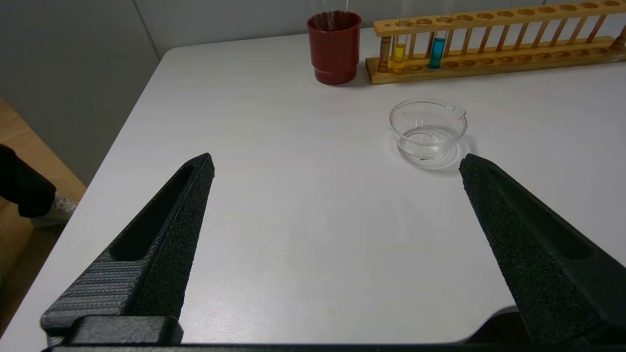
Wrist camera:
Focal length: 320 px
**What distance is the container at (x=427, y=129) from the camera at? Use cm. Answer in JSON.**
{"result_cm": 41.5}

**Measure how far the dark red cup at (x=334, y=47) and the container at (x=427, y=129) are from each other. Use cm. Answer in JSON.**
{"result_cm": 18.0}

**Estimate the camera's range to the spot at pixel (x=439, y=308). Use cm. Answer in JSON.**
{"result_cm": 26.6}

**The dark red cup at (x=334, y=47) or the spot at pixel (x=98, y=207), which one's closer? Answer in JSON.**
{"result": "spot at pixel (x=98, y=207)"}

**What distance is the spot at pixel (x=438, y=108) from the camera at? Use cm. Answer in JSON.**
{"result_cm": 43.7}

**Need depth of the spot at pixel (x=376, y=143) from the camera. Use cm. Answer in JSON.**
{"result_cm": 40.9}

